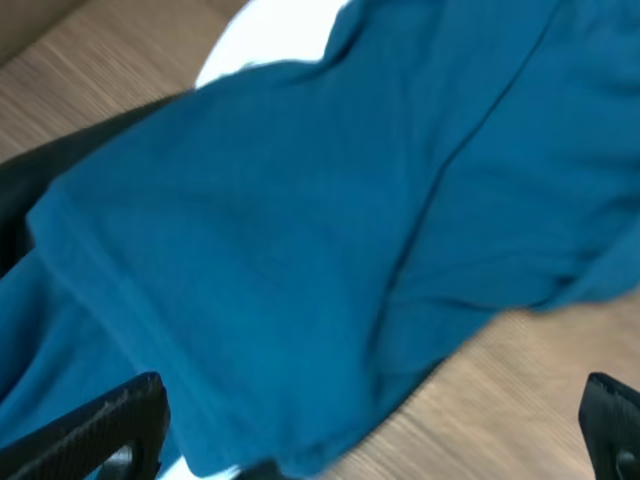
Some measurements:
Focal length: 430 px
To line the gripper up with the white garment at pixel [264, 42] in its own frame, it must move 0.066m up.
The TCP must translate sideways to align with the white garment at pixel [264, 42], by 0.062m left.
Measured along the approach axis, the fingertips are short of the white garment at pixel [264, 42] by 0.189m.
